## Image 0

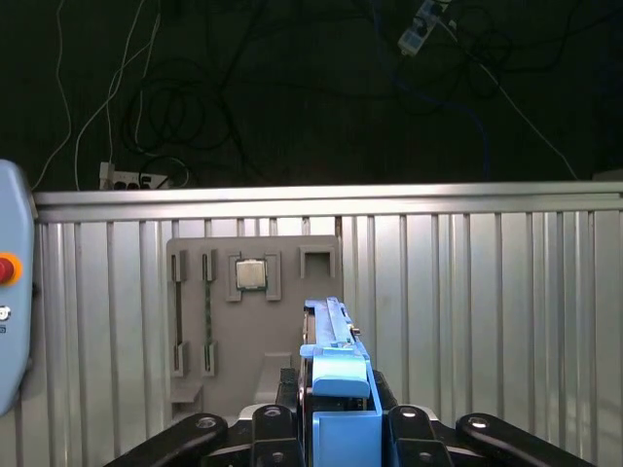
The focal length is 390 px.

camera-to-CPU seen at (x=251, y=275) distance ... 453 mm.
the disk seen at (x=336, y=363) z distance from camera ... 133 mm.
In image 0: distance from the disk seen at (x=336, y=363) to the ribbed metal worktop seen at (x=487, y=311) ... 412 mm.
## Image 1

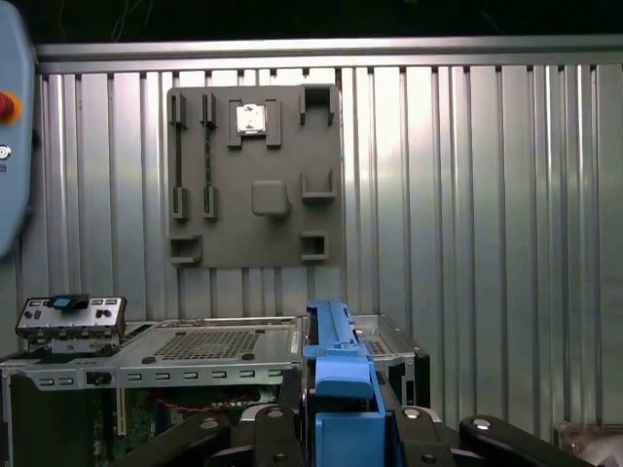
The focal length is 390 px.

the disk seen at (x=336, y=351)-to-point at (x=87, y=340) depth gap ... 203 mm.
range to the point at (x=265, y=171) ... 462 mm.
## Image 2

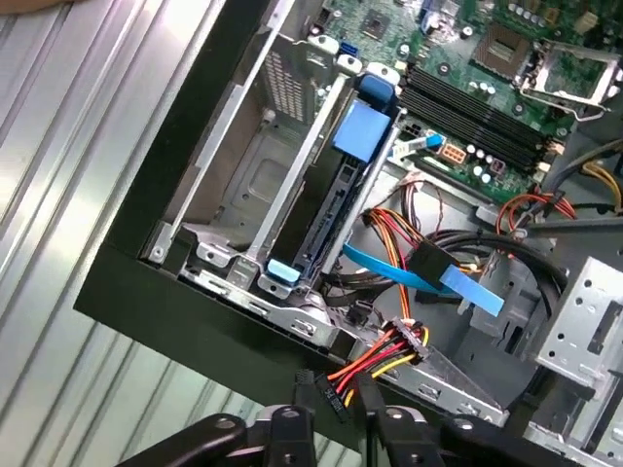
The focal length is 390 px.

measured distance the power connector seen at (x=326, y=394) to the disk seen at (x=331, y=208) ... 91 mm.
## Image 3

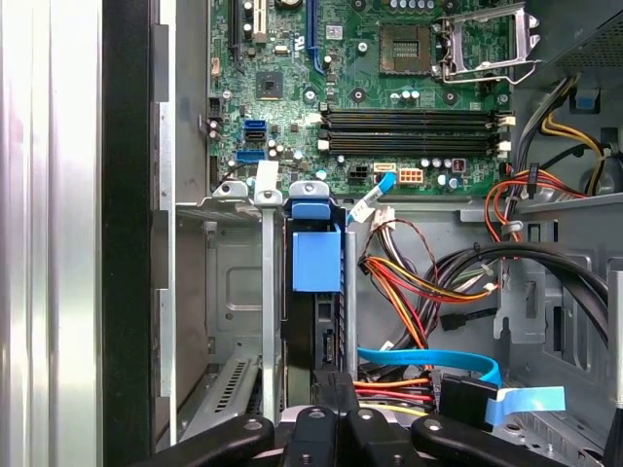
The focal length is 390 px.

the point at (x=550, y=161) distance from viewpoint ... 321 mm.
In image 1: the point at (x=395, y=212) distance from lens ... 476 mm.
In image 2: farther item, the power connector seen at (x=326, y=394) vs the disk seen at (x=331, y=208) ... The disk.
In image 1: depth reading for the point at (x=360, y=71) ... 474 mm.
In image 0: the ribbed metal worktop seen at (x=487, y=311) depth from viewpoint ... 482 mm.
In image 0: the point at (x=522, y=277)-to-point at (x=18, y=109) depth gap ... 814 mm.
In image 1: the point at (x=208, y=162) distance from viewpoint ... 456 mm.
